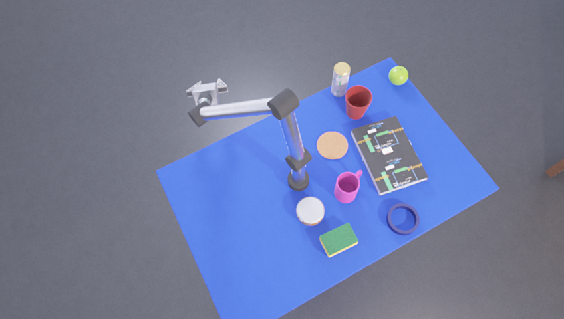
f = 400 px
### Depth reading at the coaster at (332, 145)? (in m) Leave out the unit.
1.34

### What depth would a depth sensor at the camera report for the mug at (347, 186)? (in m) Leave out the unit.
1.28

### Is the can at (340, 79) in excess of 0.97 m from the lens?
yes

### How much farther into the scene does the spot at pixel (168, 52) lie than the spot at pixel (341, 72)? (in m) Leave out the unit.
1.42

### The spot at pixel (183, 89) is how far from the camera? (in m) Leave out the unit.
2.59

### The can at (340, 79) is how far from the spot at pixel (332, 134)? (in m) Leave out the unit.
0.18

### From this vantage point, how far off is the spot at pixel (332, 134)? (in m) Leave out the unit.
1.35

